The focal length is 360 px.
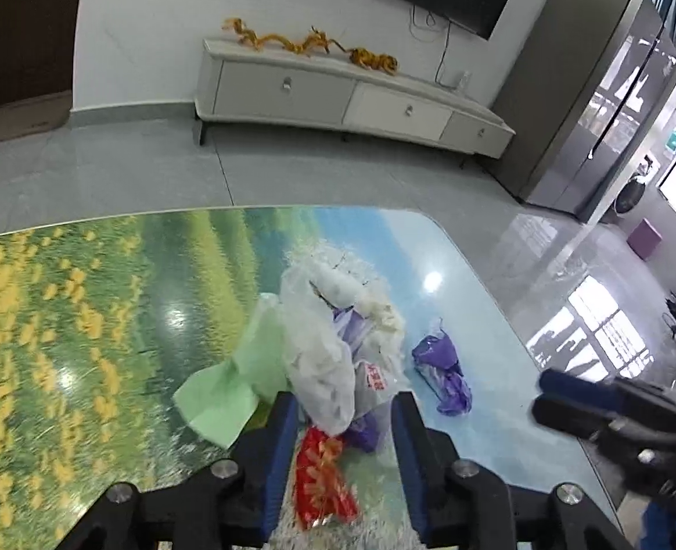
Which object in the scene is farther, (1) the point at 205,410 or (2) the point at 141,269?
(2) the point at 141,269

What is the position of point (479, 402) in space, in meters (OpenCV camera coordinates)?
(0.122, 0.108, 0.276)

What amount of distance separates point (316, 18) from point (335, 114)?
0.503 metres

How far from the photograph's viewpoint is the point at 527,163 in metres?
1.958

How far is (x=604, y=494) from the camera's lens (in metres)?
0.234

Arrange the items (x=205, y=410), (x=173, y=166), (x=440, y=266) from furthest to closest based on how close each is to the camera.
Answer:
1. (x=173, y=166)
2. (x=440, y=266)
3. (x=205, y=410)

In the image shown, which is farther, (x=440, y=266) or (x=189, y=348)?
(x=440, y=266)

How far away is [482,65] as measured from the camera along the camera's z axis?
6.039 feet

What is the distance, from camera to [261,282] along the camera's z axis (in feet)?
0.980

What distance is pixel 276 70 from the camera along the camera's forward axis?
122.6cm

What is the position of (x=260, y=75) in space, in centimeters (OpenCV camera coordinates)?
(-30.2, -78.1, 121.6)

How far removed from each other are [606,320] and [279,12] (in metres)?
2.199

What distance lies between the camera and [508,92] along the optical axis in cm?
198.0

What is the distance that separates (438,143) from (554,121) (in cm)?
78.1

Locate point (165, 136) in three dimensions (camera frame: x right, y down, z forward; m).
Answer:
(-0.735, -0.606, 1.328)

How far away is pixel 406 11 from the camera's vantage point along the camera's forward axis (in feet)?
4.723

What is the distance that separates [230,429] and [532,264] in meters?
1.707

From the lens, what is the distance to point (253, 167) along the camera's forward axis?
1331 mm

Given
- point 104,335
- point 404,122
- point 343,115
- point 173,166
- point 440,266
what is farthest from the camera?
point 404,122

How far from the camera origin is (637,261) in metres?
2.617

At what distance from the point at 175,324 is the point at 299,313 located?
0.116m

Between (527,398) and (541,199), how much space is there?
7.336 feet

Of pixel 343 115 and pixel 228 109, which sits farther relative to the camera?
pixel 343 115
